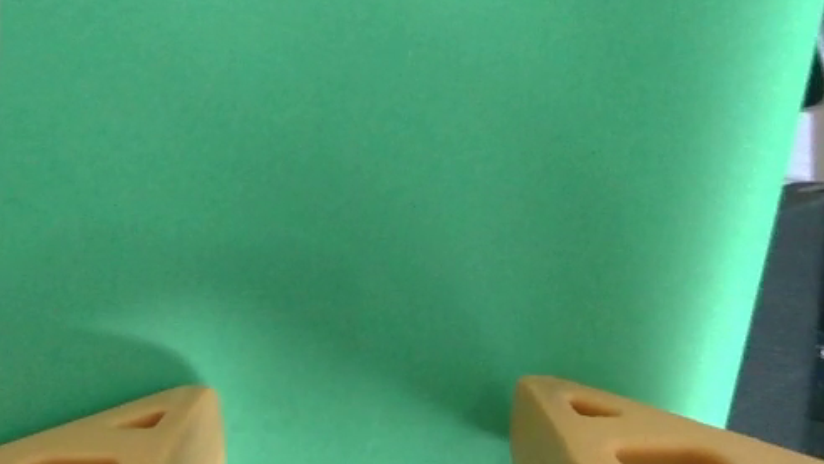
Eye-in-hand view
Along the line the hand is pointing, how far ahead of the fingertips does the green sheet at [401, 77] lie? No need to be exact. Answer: I'd say 1cm.
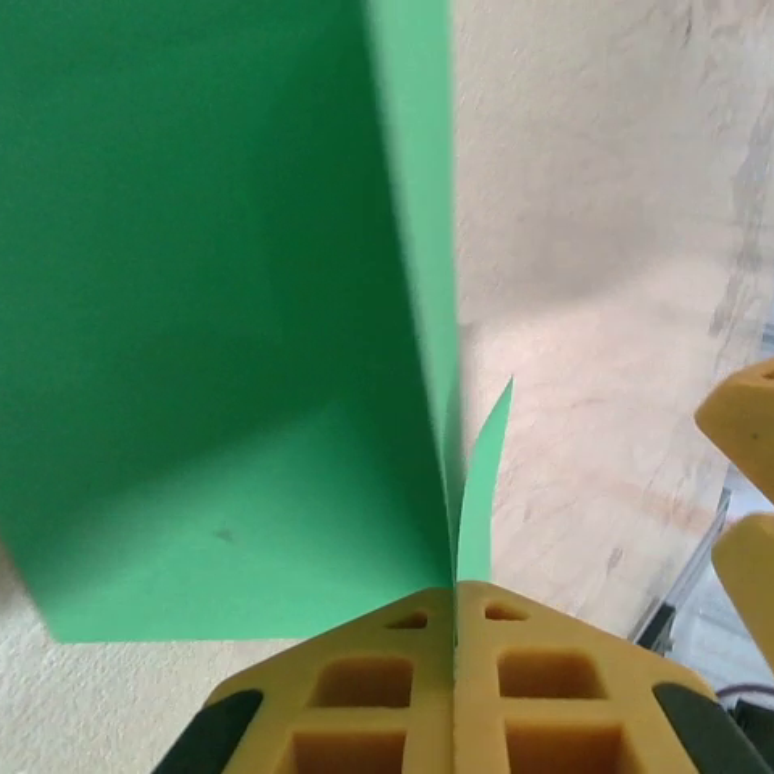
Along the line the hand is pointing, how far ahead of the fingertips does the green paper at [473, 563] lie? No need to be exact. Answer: I'd say 8cm.
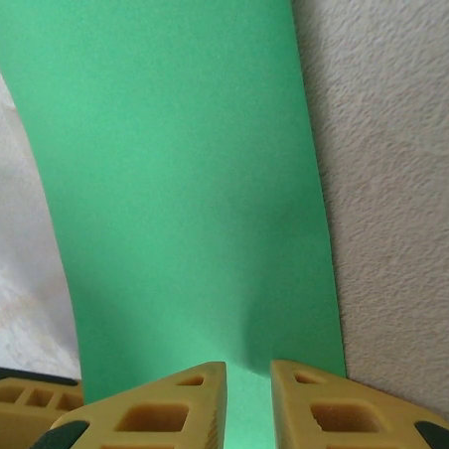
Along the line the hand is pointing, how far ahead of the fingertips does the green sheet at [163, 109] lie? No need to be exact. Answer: I'd say 1cm.
